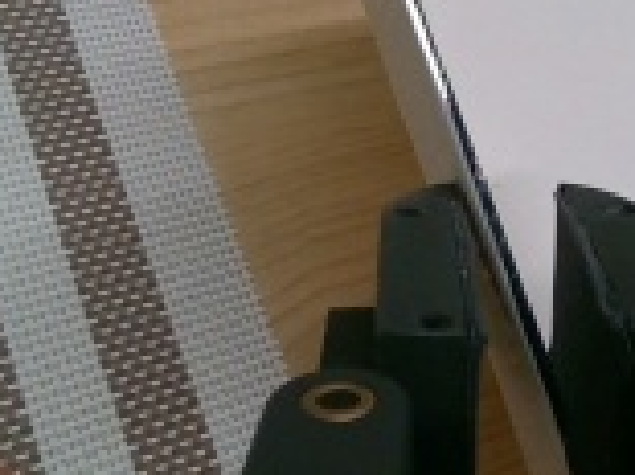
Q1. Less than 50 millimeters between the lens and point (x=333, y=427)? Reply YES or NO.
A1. NO

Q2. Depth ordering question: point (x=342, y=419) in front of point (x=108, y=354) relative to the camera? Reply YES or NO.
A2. YES

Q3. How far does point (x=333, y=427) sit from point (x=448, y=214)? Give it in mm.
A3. About 33 millimeters.

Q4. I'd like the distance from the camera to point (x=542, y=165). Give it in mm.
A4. Estimated at 137 millimeters.

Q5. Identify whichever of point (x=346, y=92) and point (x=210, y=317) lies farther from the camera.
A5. Point (x=346, y=92) is further away.

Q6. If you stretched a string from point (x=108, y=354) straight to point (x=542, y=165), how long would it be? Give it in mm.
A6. 72 millimeters or so.

